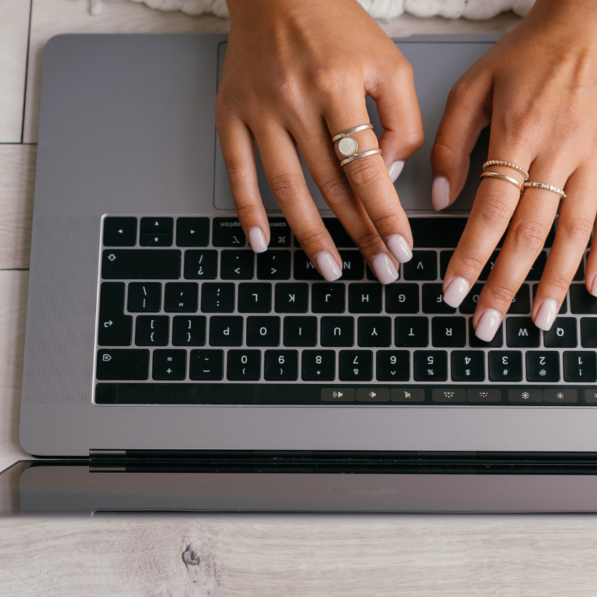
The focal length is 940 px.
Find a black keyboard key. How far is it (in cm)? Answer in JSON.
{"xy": [141, 264], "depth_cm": 49.7}
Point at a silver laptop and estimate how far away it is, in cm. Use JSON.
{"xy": [350, 340], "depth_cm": 48.8}
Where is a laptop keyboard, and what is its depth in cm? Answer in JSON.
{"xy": [338, 327], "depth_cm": 49.0}
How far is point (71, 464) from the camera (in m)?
0.488
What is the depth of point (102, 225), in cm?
50.3
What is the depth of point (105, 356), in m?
0.490
